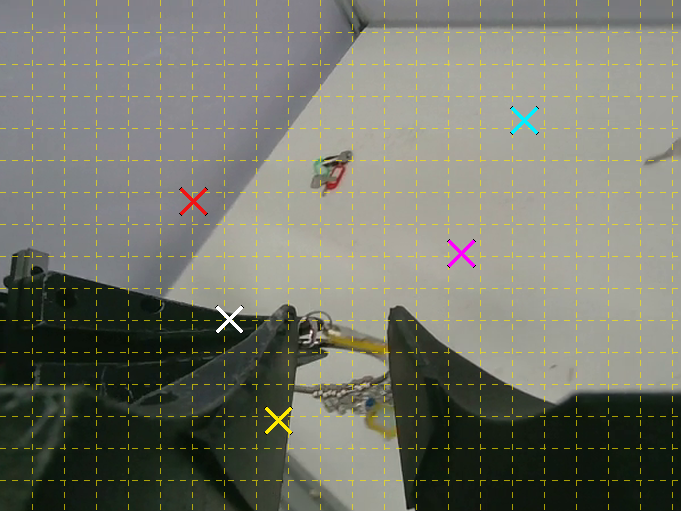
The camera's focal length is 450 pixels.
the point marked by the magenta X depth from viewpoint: 54.2 cm
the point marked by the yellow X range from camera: 10.8 cm
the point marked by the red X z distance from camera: 82.5 cm
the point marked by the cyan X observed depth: 59.9 cm
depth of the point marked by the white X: 19.9 cm
